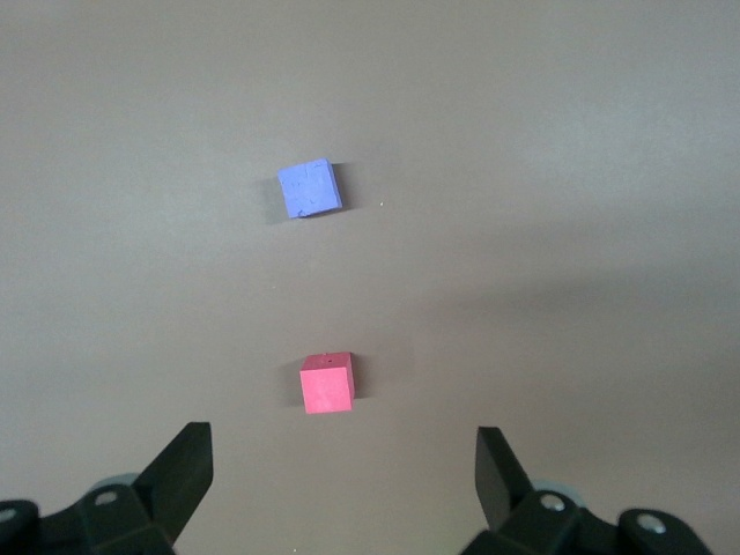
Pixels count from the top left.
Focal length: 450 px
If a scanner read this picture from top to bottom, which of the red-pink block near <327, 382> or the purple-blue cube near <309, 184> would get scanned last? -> the red-pink block
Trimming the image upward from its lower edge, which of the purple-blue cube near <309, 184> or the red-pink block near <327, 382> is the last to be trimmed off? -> the purple-blue cube
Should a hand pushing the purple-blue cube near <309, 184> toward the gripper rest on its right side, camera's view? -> no
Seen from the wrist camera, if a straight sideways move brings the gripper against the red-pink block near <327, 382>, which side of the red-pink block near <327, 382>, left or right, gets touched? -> right
